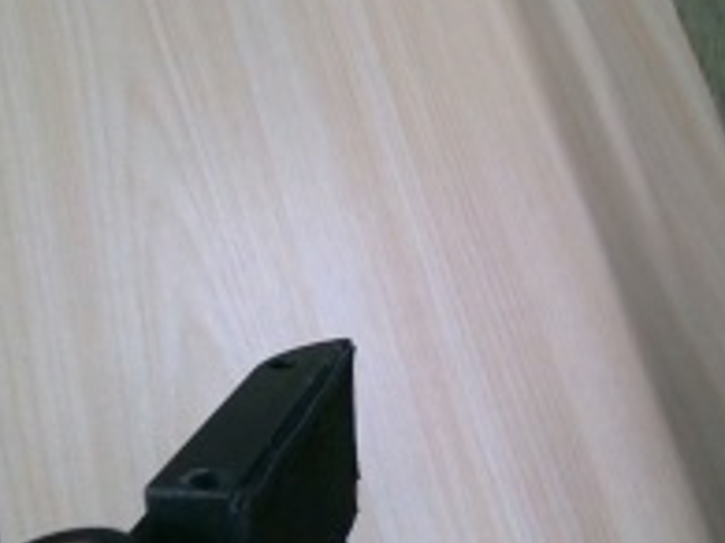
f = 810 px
- quick q: the surface at <481, 280> farther from cam than the surface at <198, 184>? Return JSON.
- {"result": false}
- I'm trying to figure out how much farther back the surface at <355, 280> is than the surface at <321, 373>. Any idea, in cm? Return JSON.
- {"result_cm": 14.3}
- Which is the far one, the surface at <674, 344> or the surface at <210, 489>? Return JSON.
- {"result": "surface at <674, 344>"}
- is the camera less than 50cm away from the surface at <117, 165>
Return JSON.
- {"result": true}
